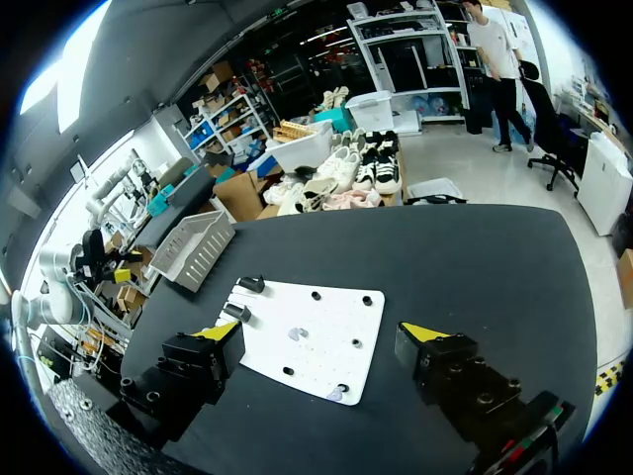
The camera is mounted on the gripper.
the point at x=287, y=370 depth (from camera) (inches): 9.5
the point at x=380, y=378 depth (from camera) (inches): 8.2
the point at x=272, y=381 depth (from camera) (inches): 10.0
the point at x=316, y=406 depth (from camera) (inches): 8.3
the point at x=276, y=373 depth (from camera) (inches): 10.0
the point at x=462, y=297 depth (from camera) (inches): 8.9
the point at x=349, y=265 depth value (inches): 13.4
